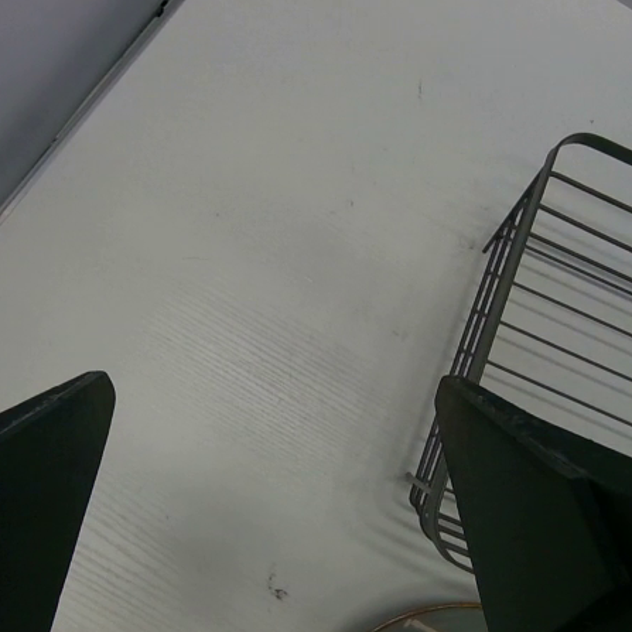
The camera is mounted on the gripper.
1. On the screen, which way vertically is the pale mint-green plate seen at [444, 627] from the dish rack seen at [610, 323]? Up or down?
Down.
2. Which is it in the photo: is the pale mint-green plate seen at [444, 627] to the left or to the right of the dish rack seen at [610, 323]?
Left.
